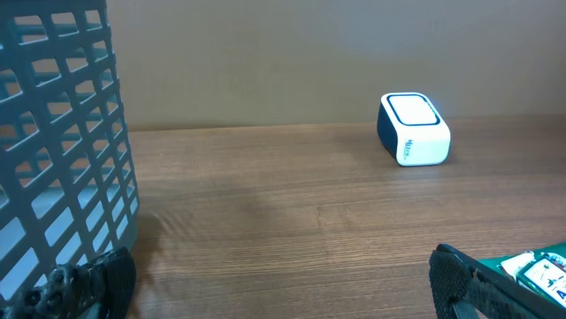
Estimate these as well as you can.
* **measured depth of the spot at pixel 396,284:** 279 millimeters.
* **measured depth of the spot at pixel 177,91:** 585 millimeters.
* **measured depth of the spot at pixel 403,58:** 580 millimeters.
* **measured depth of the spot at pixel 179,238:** 338 millimeters.
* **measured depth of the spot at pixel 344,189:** 418 millimeters.
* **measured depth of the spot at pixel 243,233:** 344 millimeters.
